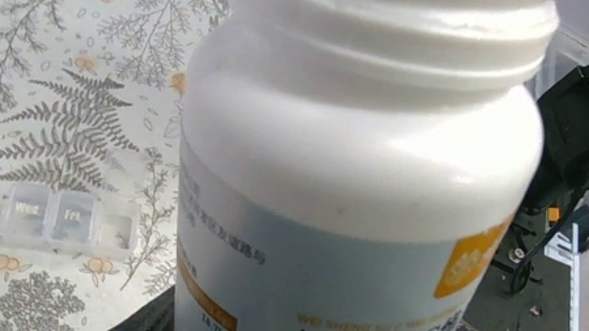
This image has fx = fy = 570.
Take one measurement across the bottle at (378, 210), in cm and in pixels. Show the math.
Real size ≈ 4.6 cm
Endpoints: (181, 184), (505, 228)
Apparent size = √((505 - 181)² + (228 - 184)²) = 327 px
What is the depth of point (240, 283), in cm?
8.0
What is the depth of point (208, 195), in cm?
7.6
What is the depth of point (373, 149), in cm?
6.6
